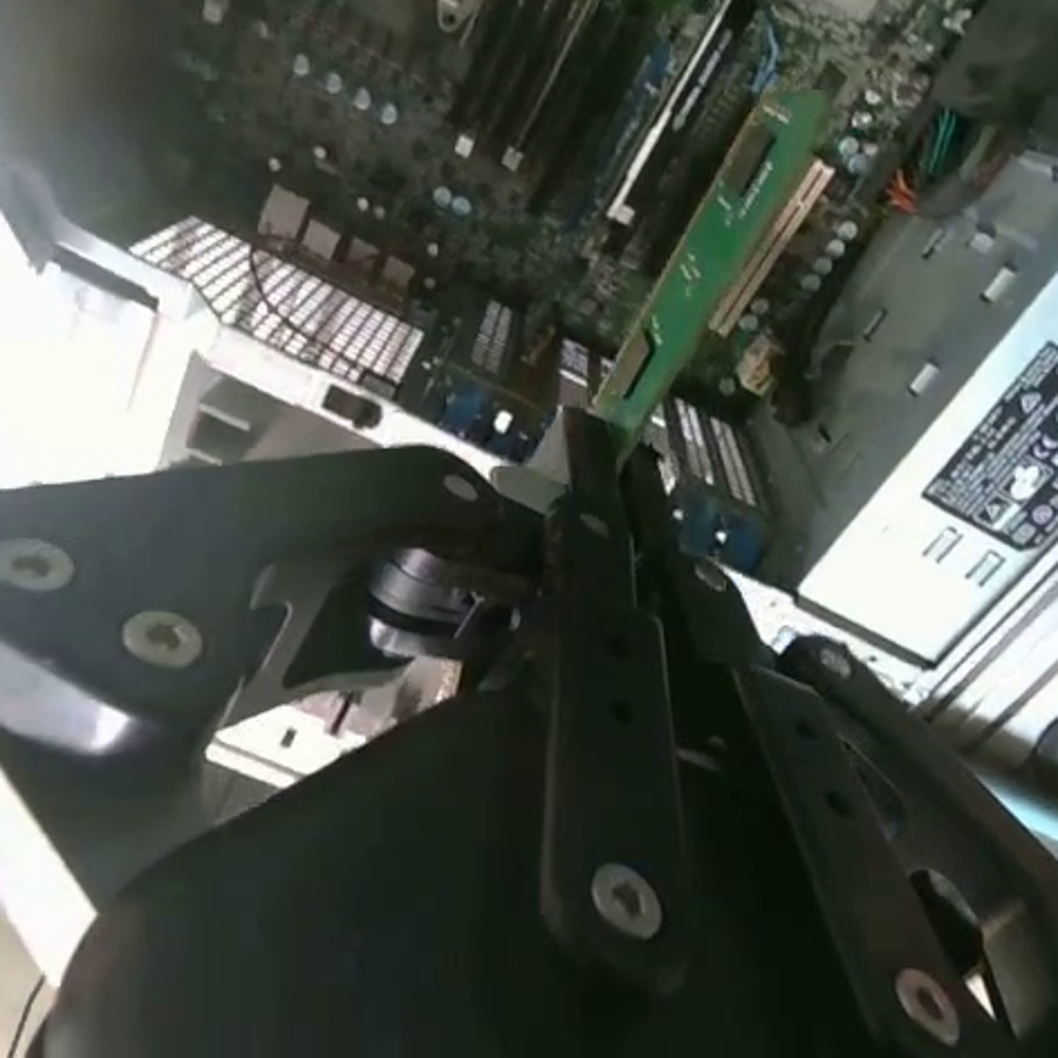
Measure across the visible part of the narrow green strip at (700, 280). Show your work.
True size ≈ 6.5 cm
Edge pixels: (616, 427), (809, 91)
Size in the image = sqrt((809 - 616)^2 + (427 - 91)^2) = 387 px
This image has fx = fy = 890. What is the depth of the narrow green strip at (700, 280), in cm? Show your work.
Depth = focal length * true size / size in the image = 890 * 6.5 / 387 = 14.9 cm
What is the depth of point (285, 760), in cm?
61.9
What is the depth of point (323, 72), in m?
0.385
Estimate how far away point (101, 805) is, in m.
0.070
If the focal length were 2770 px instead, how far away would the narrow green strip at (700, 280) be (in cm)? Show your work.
Depth = focal length * true size / size in the image = 2770 * 6.5 / 387 = 46.5 cm
